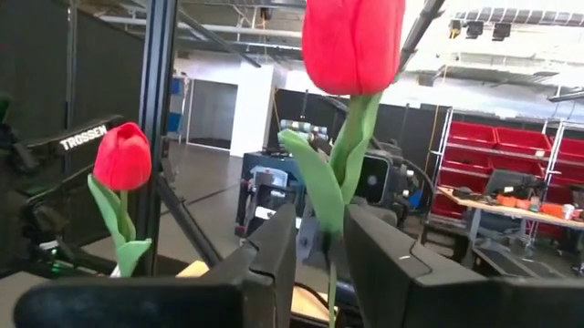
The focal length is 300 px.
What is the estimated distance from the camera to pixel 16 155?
517 mm

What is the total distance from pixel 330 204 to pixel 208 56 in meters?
5.19

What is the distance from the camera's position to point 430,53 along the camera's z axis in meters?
4.23

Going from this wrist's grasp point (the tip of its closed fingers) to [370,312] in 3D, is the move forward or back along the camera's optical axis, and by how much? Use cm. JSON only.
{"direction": "back", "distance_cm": 2.9}

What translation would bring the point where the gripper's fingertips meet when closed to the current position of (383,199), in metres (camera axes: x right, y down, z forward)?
(0.068, 0.011, 0.147)

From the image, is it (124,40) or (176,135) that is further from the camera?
(176,135)

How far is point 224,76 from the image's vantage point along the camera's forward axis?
480.6 centimetres

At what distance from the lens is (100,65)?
7.255 feet

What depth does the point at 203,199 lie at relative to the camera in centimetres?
372.8

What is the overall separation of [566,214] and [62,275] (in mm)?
3157

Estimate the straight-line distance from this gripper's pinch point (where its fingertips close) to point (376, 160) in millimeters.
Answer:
162

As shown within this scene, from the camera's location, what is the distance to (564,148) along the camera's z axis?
3.33 m

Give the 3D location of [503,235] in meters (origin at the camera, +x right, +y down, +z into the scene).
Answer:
(2.317, 0.782, 3.231)

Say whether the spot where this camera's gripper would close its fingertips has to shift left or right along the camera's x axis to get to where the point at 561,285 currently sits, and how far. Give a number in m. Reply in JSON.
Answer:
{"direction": "right", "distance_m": 0.022}

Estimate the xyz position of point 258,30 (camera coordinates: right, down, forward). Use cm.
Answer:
(-54.2, -208.2, 454.9)

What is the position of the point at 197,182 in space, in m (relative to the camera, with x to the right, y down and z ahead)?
(-1.351, 0.250, 4.143)

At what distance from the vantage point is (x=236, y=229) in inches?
112.68

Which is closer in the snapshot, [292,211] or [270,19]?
[292,211]

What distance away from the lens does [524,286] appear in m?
0.04

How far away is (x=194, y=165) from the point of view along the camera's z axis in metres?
4.74

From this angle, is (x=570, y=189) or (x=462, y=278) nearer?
(x=462, y=278)

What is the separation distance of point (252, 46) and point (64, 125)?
324.5 cm

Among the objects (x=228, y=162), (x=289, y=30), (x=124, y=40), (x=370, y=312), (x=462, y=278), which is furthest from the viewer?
(x=228, y=162)

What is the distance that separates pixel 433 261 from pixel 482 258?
89.94 inches

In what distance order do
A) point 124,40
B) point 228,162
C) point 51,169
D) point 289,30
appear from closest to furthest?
point 51,169, point 124,40, point 289,30, point 228,162

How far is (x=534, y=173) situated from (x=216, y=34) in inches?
186.48

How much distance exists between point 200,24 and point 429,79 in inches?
140.40
